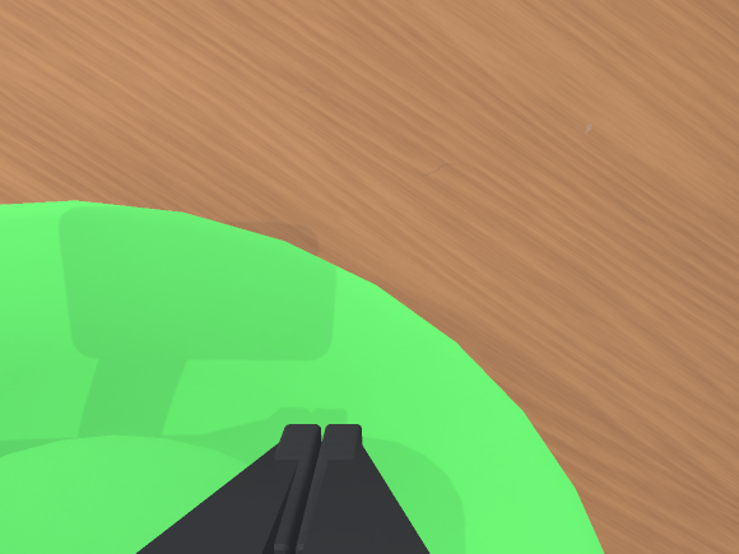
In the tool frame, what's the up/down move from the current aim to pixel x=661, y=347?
0.4 cm up
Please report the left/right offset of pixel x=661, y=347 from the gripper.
7.3 cm right
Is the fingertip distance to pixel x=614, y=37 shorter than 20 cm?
Yes
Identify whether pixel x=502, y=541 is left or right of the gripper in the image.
Right
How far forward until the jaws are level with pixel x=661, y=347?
3.6 cm
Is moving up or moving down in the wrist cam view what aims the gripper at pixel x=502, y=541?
Down
